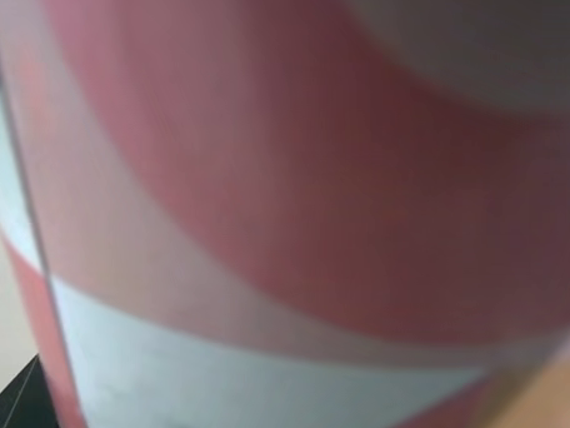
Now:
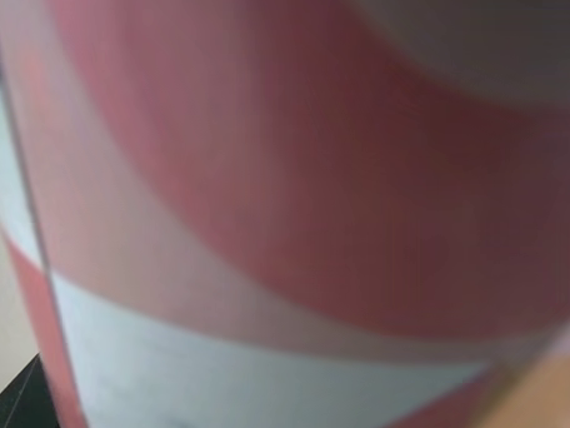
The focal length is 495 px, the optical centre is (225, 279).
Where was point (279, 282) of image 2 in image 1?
[279, 280]
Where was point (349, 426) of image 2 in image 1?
[352, 427]
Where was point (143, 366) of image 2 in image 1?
[142, 366]
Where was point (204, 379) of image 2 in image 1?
[204, 380]
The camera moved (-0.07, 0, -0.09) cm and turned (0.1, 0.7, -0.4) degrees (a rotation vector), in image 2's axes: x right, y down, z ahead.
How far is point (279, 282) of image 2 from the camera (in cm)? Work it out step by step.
Same point in image 1: (279, 280)
Lens distortion: small
With the camera's turn undone = (279, 280) rotated by (-0.1, -0.7, 0.4) degrees = (273, 281)
Disparity in x = 273 - 279 = -6 px, too small to triangulate
Depth by eye: about 4.9 cm
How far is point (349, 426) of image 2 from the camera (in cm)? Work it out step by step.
Same point in image 1: (352, 427)
Lens distortion: small
With the camera's turn undone = (352, 427) rotated by (-0.1, -0.7, 0.4) degrees = (345, 428)
Disparity in x = 345 - 349 = -4 px, too small to triangulate
Depth by eye: about 5.4 cm
